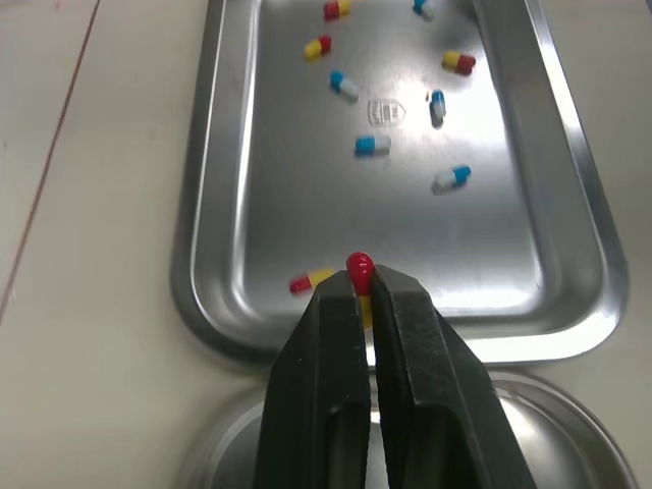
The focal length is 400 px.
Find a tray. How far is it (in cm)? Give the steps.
Position in the image: (514, 254)
Edges: (184, 181), (598, 181)
Size in the image = 598 - 184 = 414 px
Physical size: about 20.2 cm
Distance = focal length * physical size / size in the image = 400 * 20.2 / 414 = 19.5 cm
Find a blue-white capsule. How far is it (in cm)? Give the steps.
Position in the image: (368, 145)
Edges: (356, 145), (390, 145)
Size in the image = 390 - 356 = 34 px
Physical size: about 2.0 cm
Distance = focal length * physical size / size in the image = 400 * 2.0 / 34 = 23.5 cm
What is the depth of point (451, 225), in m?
0.21
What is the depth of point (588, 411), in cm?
15.6
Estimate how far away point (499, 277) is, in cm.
19.7
